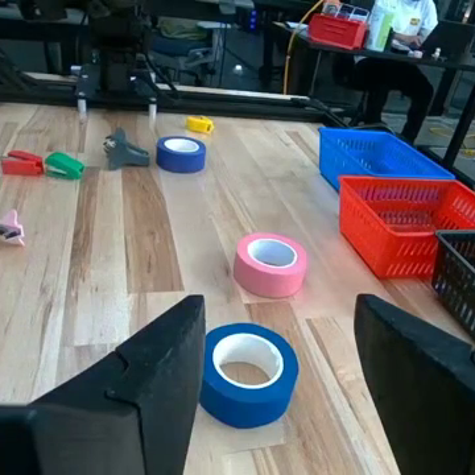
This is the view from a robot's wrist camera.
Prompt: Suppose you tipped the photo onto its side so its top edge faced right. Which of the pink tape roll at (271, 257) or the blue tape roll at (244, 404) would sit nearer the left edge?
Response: the blue tape roll

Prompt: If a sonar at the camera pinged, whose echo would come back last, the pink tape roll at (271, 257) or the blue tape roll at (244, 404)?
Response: the pink tape roll

